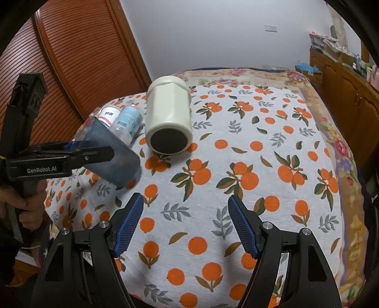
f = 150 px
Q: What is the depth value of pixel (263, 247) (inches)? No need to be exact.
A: Around 2 inches
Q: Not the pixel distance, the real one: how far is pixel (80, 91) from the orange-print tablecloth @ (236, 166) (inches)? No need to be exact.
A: Around 40 inches
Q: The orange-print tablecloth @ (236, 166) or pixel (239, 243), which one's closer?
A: Pixel (239, 243)
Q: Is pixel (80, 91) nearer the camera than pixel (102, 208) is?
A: No
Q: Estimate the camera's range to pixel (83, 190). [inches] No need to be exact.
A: Around 9 inches
